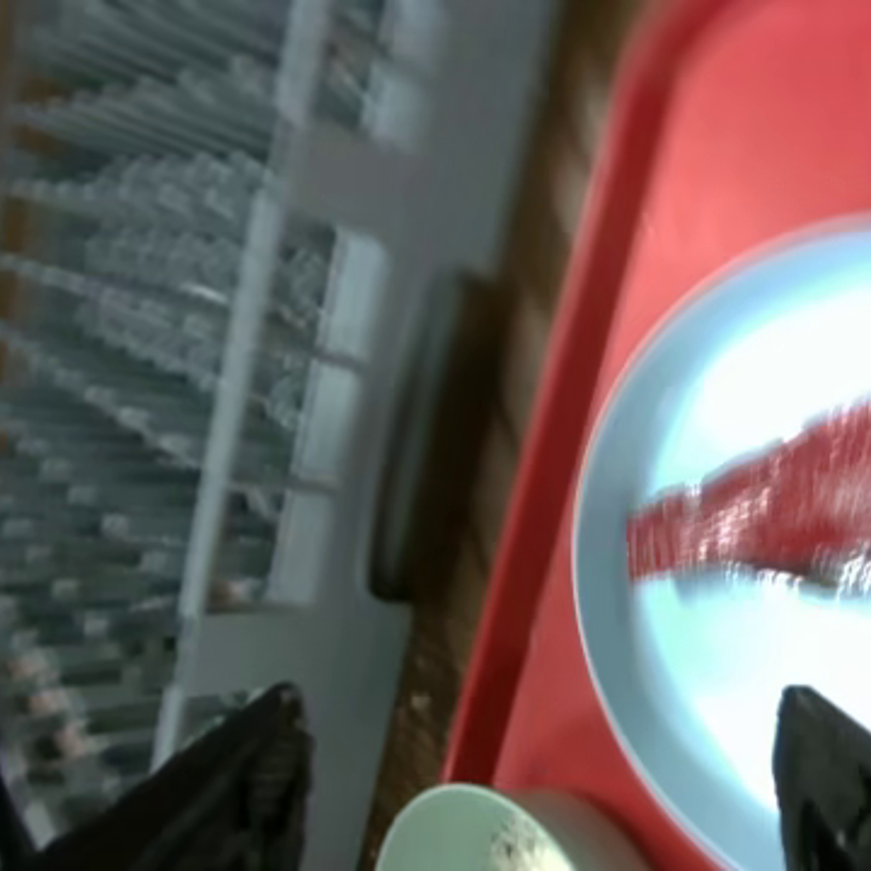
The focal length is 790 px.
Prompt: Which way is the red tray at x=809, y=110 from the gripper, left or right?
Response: right

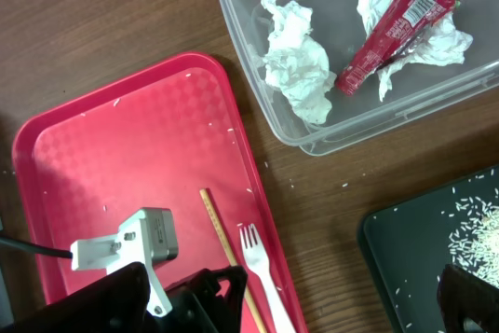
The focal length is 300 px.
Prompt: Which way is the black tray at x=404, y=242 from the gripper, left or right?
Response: right

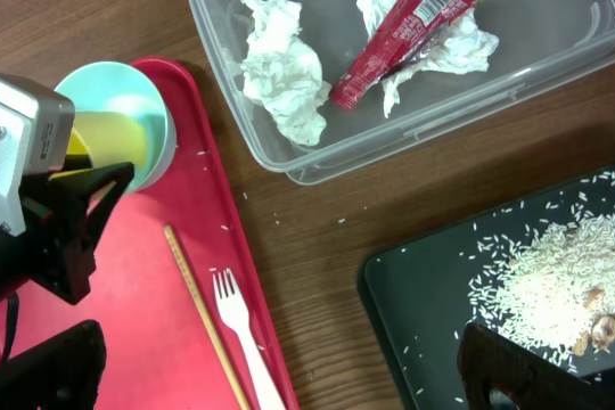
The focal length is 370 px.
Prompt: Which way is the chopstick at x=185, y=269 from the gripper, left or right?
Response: left

